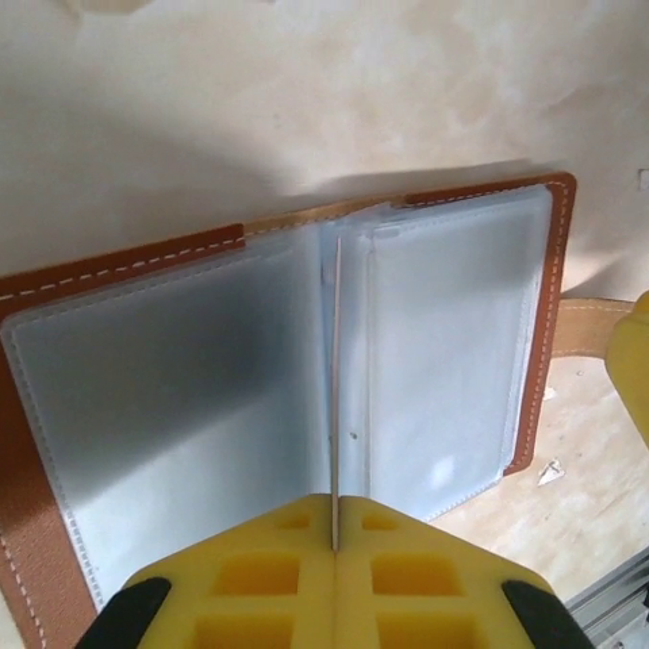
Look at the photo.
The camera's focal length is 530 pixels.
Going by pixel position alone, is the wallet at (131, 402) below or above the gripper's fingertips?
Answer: above
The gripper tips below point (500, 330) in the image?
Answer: yes
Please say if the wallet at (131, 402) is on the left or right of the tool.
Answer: left
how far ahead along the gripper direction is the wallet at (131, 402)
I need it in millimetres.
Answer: 21
